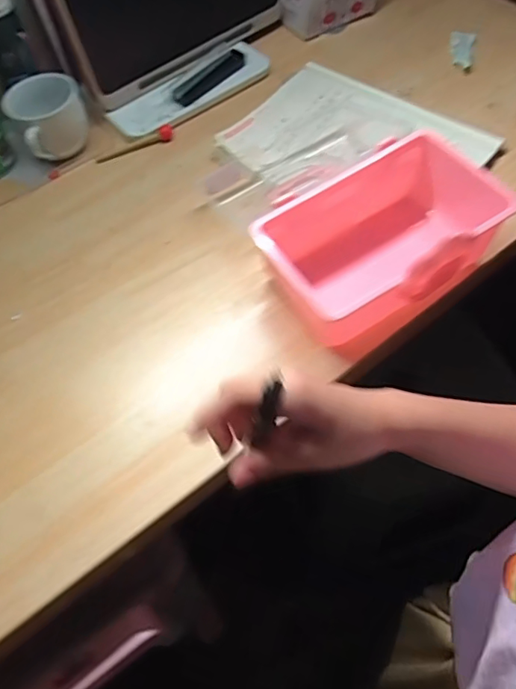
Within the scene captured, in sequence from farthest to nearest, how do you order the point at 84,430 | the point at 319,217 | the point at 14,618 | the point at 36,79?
the point at 36,79 > the point at 319,217 > the point at 84,430 > the point at 14,618

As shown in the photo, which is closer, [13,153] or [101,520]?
[101,520]

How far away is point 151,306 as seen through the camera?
47.8 cm

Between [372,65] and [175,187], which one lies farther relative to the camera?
[372,65]

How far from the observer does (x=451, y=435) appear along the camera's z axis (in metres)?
0.311

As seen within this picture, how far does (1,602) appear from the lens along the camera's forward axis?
0.353 metres

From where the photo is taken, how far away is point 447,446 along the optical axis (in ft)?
1.042

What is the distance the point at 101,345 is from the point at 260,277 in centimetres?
15.8

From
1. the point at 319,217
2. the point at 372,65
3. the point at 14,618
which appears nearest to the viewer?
the point at 14,618

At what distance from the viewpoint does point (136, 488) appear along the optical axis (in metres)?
0.390

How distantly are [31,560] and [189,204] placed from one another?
1.157 ft

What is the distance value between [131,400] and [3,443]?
0.356 feet

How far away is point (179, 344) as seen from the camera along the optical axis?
17.99 inches

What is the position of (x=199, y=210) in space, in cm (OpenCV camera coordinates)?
(-6.1, -13.8, 52.4)

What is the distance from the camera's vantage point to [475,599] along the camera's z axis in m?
0.339

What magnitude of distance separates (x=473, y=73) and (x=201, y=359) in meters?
0.500

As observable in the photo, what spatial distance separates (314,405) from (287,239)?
20.9 centimetres

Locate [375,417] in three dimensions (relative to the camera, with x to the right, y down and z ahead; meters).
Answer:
(0.065, 0.041, 0.298)

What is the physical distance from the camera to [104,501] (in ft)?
1.266

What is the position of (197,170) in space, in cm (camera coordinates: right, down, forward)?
(-6.7, -19.1, 55.8)

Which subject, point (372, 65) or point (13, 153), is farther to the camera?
point (372, 65)

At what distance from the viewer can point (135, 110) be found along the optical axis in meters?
0.611

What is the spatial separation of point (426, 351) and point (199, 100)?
52.6cm
